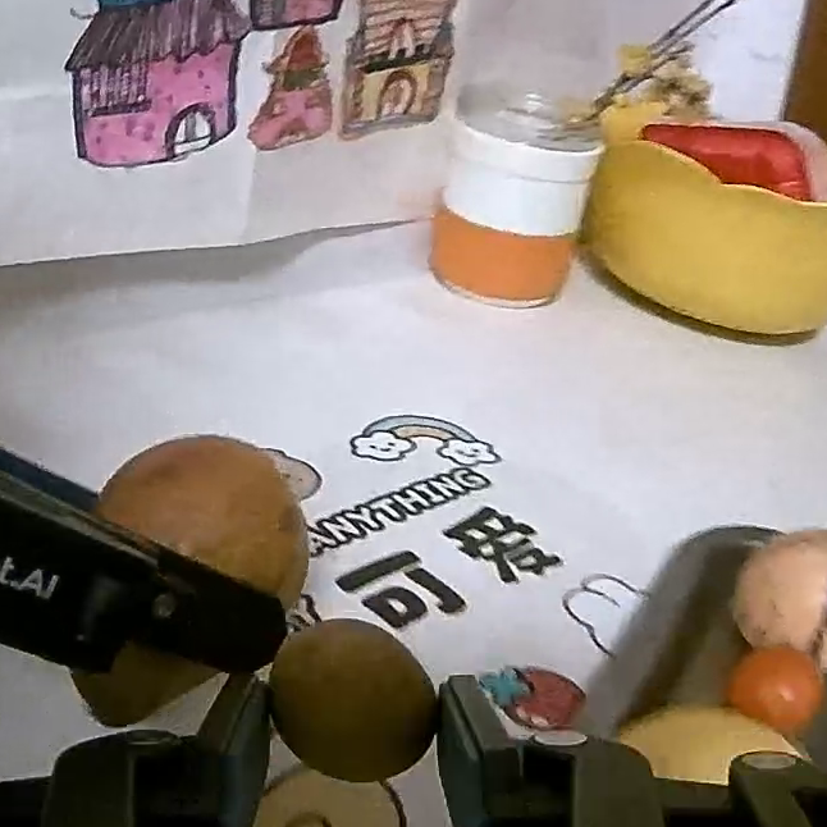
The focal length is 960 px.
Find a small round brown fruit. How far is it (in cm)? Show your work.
Pixel: (352, 699)
Opposite edges: (353, 620), (353, 781)
Size in the image = 781 - 620 = 161 px
Actual size ≈ 2.3 cm
Depth = focal length · actual size / size in the image = 960 · 2.3 / 161 = 13.7 cm
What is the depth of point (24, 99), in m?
0.340
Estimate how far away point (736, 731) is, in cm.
18.5
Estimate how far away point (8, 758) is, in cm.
21.8
